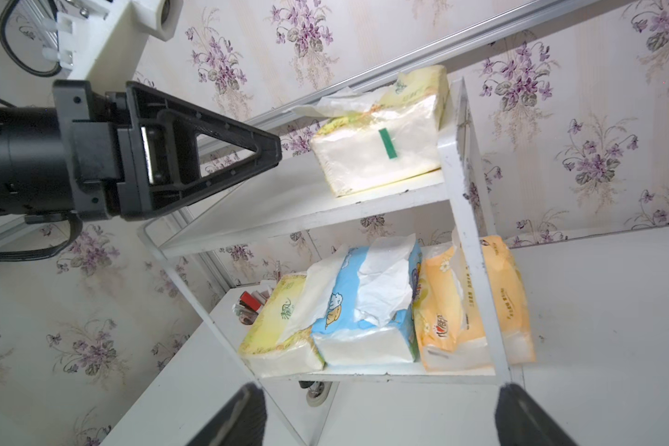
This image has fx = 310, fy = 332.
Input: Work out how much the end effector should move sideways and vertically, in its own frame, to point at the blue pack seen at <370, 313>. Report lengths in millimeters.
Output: 6 to the left; 120 down
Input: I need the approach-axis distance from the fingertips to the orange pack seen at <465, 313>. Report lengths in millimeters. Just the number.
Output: 150
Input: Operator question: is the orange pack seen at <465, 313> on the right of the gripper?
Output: Yes
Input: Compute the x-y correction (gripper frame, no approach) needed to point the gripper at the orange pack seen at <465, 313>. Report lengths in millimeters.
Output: 78 to the right; 101 down
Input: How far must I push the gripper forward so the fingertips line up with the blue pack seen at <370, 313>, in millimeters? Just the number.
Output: 170
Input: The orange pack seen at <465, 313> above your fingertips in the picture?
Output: Yes
